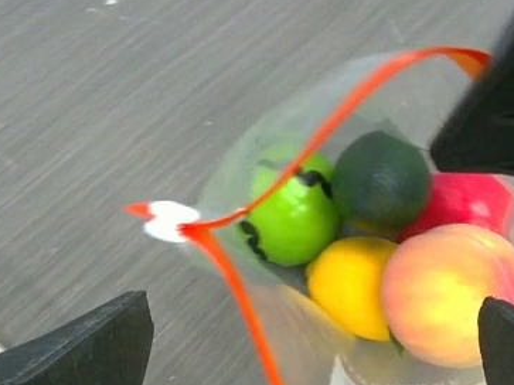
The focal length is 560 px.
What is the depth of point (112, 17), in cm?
49.2
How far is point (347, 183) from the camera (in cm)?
31.6
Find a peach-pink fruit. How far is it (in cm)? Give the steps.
Pixel: (452, 295)
Edges: (400, 341), (504, 239)
Apparent span = sqrt((504 - 400)^2 + (341 - 239)^2) = 146 px
Physical span: about 7.6 cm
Depth = focal length * physical span / apparent span = 560 * 7.6 / 146 = 29.2 cm
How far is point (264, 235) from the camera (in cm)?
34.6
